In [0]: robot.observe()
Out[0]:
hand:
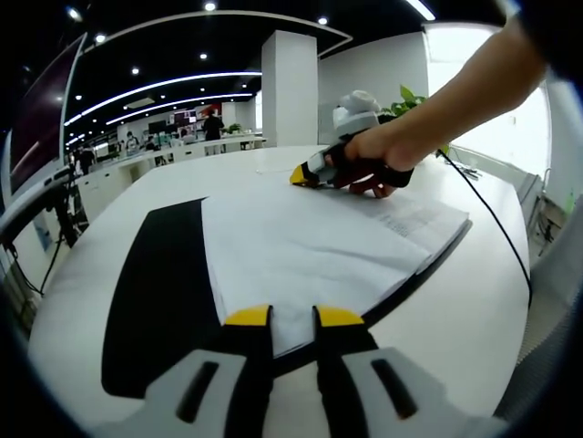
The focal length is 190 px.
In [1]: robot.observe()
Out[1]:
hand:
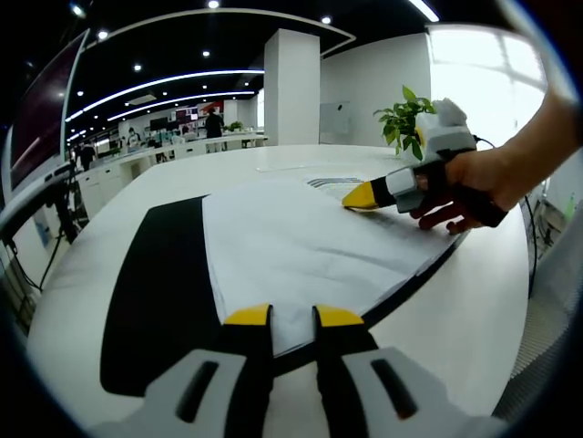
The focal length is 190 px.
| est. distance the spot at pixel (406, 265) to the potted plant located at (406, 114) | 874 millimetres |
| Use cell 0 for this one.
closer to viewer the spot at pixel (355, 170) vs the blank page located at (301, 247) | the blank page located at (301, 247) |
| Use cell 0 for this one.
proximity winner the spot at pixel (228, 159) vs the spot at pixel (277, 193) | the spot at pixel (277, 193) |
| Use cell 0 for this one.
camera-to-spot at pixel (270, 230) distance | 214 millimetres |
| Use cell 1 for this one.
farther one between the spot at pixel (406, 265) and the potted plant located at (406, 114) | the potted plant located at (406, 114) |
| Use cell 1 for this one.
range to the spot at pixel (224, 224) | 229 millimetres |
